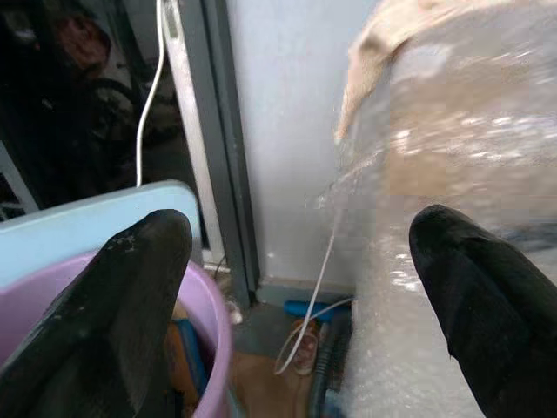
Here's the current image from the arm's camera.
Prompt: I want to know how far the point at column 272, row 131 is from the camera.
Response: about 79.6 centimeters

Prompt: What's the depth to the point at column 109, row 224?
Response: about 45.9 centimeters

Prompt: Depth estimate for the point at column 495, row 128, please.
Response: about 16.0 centimeters

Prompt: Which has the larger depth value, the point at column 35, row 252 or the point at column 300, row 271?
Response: the point at column 300, row 271

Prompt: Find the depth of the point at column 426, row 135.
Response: about 17.3 centimeters

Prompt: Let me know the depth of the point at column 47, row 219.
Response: about 43.2 centimeters

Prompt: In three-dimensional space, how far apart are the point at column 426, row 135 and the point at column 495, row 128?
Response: about 3.0 centimeters

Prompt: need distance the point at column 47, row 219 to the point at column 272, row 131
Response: about 49.2 centimeters

